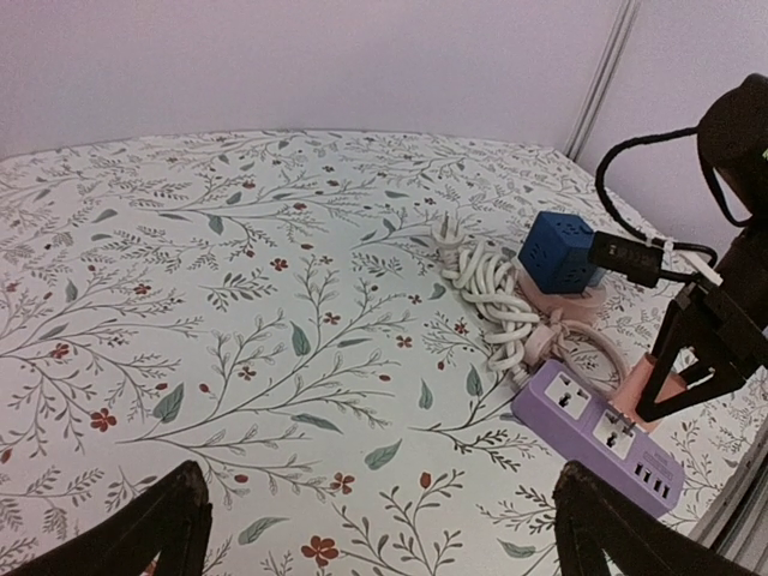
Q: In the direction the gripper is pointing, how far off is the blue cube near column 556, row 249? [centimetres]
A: 27.0 cm
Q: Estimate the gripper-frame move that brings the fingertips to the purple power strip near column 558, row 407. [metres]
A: 0.130 m to the right, then 0.111 m down, then 0.147 m forward
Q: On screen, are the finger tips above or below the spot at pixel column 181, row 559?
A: above
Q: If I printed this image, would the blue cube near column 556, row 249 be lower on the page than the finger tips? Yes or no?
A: no
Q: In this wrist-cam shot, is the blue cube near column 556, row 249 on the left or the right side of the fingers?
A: right
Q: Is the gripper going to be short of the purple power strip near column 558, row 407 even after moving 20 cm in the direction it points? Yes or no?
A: no
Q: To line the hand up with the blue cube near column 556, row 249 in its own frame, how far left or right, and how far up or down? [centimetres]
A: 15.9 cm to the right, then 3.3 cm down
